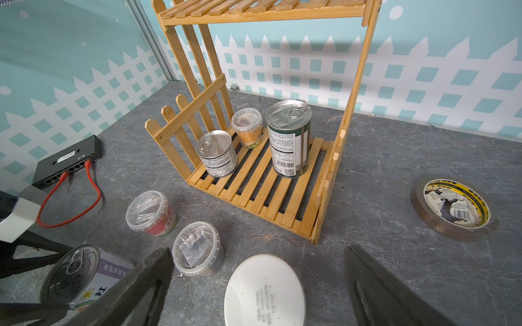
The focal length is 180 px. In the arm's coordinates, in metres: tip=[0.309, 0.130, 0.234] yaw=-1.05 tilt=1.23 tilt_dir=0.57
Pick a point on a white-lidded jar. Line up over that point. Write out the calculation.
White-lidded jar: pixel (265, 291)
Spot straight below the gripper: (276, 303)
Error right in the picture ~ -0.012 m
Error up in the picture ~ 0.010 m
Picture right, in the arm's axes = (cos(yaw), sin(yaw)) = (cos(-1.05), sin(-1.05)) = (0.498, -0.867)
Picture up, in the arm's axes = (-sin(yaw), cos(yaw)) = (0.867, 0.498)
Move = error right * picture right + error up * picture up = -0.012 * (0.498, -0.867) + 0.010 * (0.867, 0.498) = (0.003, 0.015) m
New position = tip + move = (0.309, 0.130) + (0.003, 0.015) = (0.312, 0.145) m
Distance to move = sqrt(0.003**2 + 0.015**2) = 0.015 m
Already lined up (within 0.02 m)? 0.015 < 0.02, so yes
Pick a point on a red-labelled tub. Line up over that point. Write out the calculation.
Red-labelled tub: pixel (149, 212)
Spot straight below the gripper: (276, 303)
Error right in the picture ~ -0.221 m
Error up in the picture ~ 0.130 m
Picture right, in the arm's axes = (cos(yaw), sin(yaw)) = (cos(-1.05), sin(-1.05)) = (0.498, -0.867)
Picture up, in the arm's axes = (-sin(yaw), cos(yaw)) = (0.867, 0.498)
Move = error right * picture right + error up * picture up = -0.221 * (0.498, -0.867) + 0.130 * (0.867, 0.498) = (0.003, 0.256) m
New position = tip + move = (0.309, 0.130) + (0.003, 0.256) = (0.312, 0.386) m
Distance to move = sqrt(0.003**2 + 0.256**2) = 0.256 m
Already lined up (within 0.02 m)? 0.256 >= 0.02, so no
